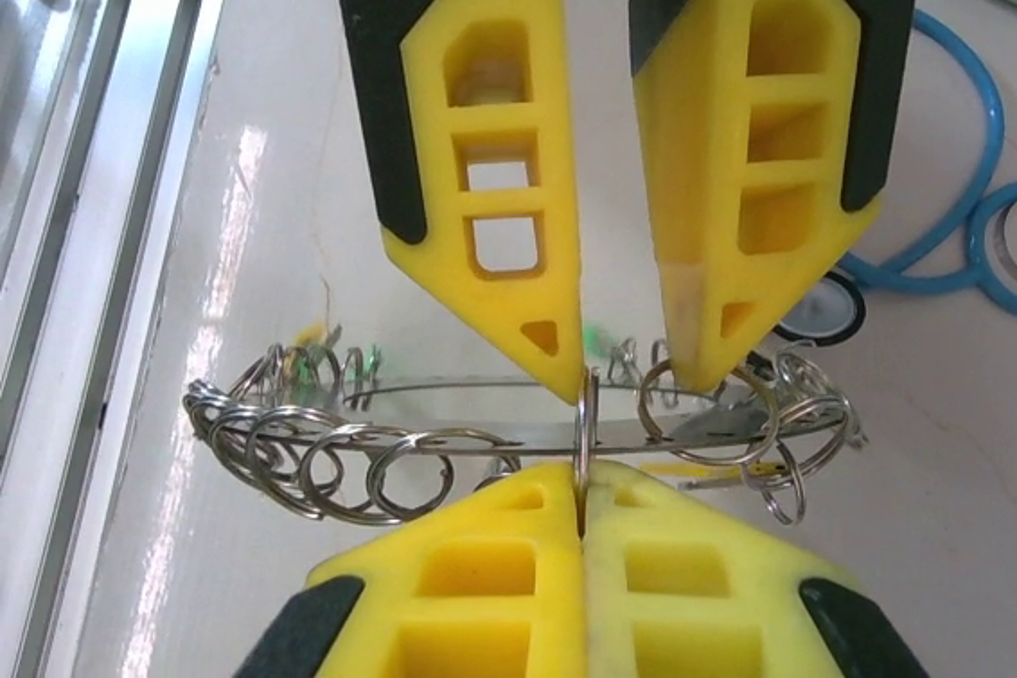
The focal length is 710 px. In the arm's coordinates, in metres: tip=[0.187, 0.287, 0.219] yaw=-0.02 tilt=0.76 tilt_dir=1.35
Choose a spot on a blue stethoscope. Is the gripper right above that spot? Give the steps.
Blue stethoscope: at (976, 209)
Spot straight below the gripper: (483, 463)
Error right in the picture: about 0.241 m
Error up in the picture: about 0.124 m
Picture right, in the arm's axes = (cos(yaw), sin(yaw)) = (cos(-0.02), sin(-0.02)) = (1.000, -0.020)
Picture up, in the arm's axes = (-sin(yaw), cos(yaw)) = (0.020, 1.000)
Move = error right * picture right + error up * picture up = 0.241 * (1.000, -0.020) + 0.124 * (0.020, 1.000) = (0.243, 0.119) m
New position = tip + move = (0.187, 0.287) + (0.243, 0.119) = (0.430, 0.406) m
Length of the move = sqrt(0.243^2 + 0.119^2) = 0.271 m
Lined up (within 0.02 m)? 0.271 >= 0.02, so no
